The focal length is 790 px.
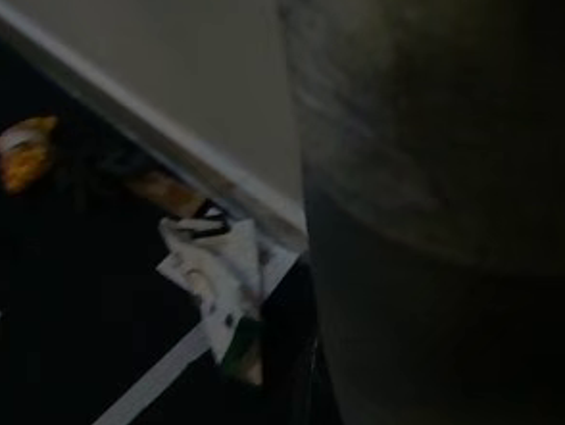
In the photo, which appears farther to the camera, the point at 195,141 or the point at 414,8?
the point at 195,141

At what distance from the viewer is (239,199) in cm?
86.6

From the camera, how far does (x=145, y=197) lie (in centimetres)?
92.5

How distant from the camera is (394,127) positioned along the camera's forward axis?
5.6cm

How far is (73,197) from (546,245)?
3.085ft

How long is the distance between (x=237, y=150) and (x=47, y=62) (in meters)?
0.401

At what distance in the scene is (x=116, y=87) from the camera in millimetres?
939

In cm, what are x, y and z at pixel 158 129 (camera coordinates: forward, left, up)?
(91.2, 13.4, 9.2)

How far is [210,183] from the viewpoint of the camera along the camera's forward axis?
893 mm

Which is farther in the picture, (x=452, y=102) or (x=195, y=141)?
(x=195, y=141)

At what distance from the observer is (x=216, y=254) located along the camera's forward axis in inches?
33.19

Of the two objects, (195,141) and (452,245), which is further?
(195,141)

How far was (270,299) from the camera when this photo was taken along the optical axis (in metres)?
0.822

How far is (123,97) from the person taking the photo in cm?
93.7

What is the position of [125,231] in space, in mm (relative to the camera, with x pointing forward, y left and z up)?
(921, 171, -22)

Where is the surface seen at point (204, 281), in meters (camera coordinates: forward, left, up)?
(0.833, 0.077, -0.072)

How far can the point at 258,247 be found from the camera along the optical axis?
0.851m

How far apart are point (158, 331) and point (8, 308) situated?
0.181 metres

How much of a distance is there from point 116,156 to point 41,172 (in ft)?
0.315

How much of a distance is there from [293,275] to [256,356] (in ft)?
0.322
